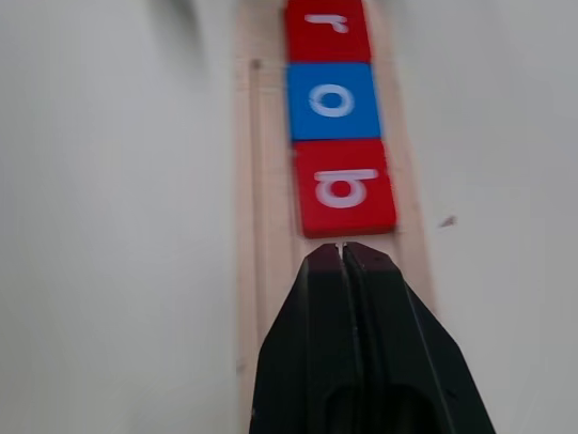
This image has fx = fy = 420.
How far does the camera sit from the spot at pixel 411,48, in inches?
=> 6.5 in.
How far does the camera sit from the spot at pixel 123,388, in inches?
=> 4.9 in.
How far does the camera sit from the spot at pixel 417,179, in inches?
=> 5.8 in.
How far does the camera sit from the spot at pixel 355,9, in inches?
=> 5.8 in.
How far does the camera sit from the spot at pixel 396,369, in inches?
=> 2.4 in.
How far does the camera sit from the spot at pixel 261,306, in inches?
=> 4.8 in.
